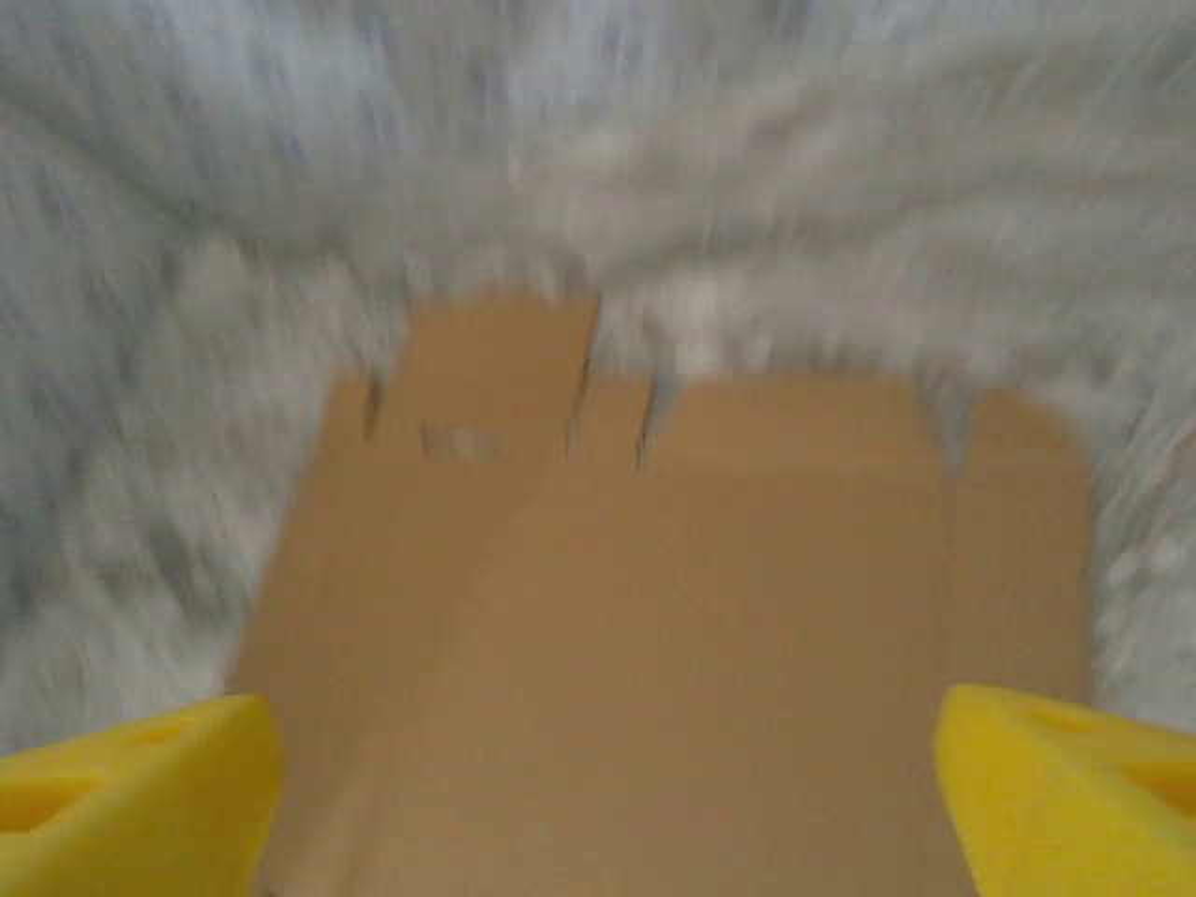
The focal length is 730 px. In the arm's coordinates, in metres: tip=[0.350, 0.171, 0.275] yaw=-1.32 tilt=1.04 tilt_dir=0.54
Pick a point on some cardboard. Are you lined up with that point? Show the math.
Cardboard: pixel (563, 654)
Going straight down, the gripper lands at: (892, 821)
Error right in the picture: about -0.146 m
Error up in the picture: about 0.085 m
Picture right, in the arm's axes = (cos(yaw), sin(yaw)) = (cos(-1.32), sin(-1.32)) = (0.248, -0.969)
Picture up, in the arm's axes = (-sin(yaw), cos(yaw)) = (0.969, 0.248)
Move = error right * picture right + error up * picture up = -0.146 * (0.248, -0.969) + 0.085 * (0.969, 0.248) = (0.046, 0.163) m
Target = tip + move = (0.350, 0.171) + (0.046, 0.163) = (0.396, 0.334) m
Distance to move = sqrt(0.046^2 + 0.163^2) = 0.169 m
Lined up (within 0.02 m)? 0.169 >= 0.02, so no
